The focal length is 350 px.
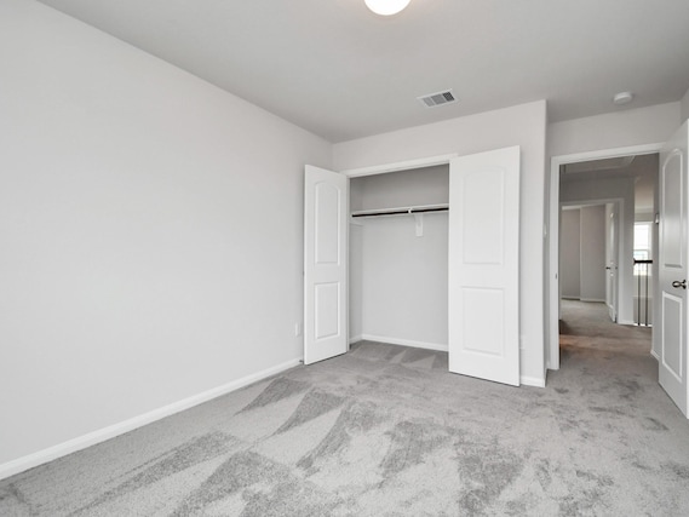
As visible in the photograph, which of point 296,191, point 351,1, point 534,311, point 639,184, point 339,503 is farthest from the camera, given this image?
point 639,184

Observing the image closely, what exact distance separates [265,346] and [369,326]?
1805 mm

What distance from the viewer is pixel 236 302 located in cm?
310

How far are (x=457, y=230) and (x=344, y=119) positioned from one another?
5.24ft

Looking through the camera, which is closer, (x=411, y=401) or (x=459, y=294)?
(x=411, y=401)

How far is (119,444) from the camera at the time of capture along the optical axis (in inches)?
84.9

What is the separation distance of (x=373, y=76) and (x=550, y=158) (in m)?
2.11

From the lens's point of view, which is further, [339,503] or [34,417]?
[34,417]

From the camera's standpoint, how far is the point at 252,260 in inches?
128

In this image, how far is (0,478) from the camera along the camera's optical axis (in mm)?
1821

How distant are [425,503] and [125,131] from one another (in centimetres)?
278

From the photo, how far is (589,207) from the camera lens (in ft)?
30.4

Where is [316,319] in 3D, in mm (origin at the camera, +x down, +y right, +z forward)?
(659, -303, 3824)

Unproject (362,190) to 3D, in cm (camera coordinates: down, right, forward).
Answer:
(-94, 25, 489)

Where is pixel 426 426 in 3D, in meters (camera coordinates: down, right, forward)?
(1.12, 0.55, 2.34)

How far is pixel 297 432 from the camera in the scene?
2.28m

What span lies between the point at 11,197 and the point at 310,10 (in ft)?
6.33

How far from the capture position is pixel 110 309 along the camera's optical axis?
227 cm

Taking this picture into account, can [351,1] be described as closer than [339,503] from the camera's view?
No

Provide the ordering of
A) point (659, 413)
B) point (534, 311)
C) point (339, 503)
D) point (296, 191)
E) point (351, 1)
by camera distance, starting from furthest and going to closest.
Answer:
point (296, 191) → point (534, 311) → point (659, 413) → point (351, 1) → point (339, 503)

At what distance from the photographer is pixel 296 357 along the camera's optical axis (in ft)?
12.2

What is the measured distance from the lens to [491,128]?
3.34m

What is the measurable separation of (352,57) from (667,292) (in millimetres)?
3112
